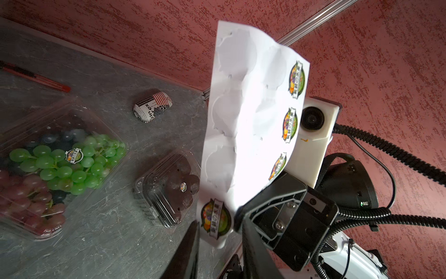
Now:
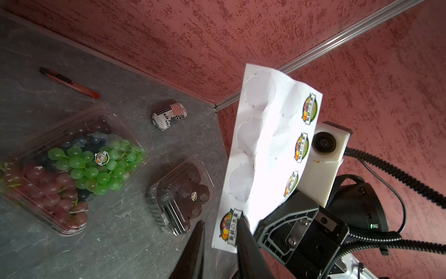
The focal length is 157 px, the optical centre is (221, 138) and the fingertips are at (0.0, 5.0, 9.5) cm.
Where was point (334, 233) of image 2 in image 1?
[323, 214]
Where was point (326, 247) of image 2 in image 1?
[315, 229]
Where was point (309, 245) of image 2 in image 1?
[297, 228]
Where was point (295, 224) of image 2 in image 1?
[282, 207]
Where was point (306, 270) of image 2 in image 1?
[294, 254]
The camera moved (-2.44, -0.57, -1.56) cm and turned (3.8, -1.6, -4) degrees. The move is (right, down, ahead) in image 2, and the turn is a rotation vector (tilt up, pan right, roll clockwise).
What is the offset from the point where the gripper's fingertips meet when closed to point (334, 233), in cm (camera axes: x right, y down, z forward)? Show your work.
Same point in image 1: (323, 214)
Lens distortion: small
Without the rotation = (323, 214) rotated by (-3.8, 1.6, 4) degrees = (327, 237)
Disparity in x = 327 - 334 = -7 px, too small to triangulate
Depth by eye ≈ 15.3 cm
Right of the camera ≈ 11.1 cm
Down from the camera ≈ 8.7 cm
Offset = (right, down, depth) - fingertips = (11.1, 8.7, 15.3) - (0.0, 5.0, 9.5) = (11.1, 3.7, 5.8) cm
Would closing now pinch that exact spot? no
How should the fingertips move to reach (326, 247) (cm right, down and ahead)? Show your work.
Same point in image 1: (315, 229)
Lens distortion: small
Without the rotation = (315, 229) rotated by (-3.8, 1.6, 4) degrees = (318, 252)
Disparity in x = 318 - 326 = -8 px, too small to triangulate
Depth by eye ≈ 15.2 cm
Right of the camera ≈ 10.3 cm
Down from the camera ≈ 10.0 cm
Offset = (right, down, depth) - fingertips = (10.3, 10.0, 15.2) - (0.0, 5.0, 9.5) = (10.3, 5.0, 5.7) cm
Would closing now pinch that exact spot? no
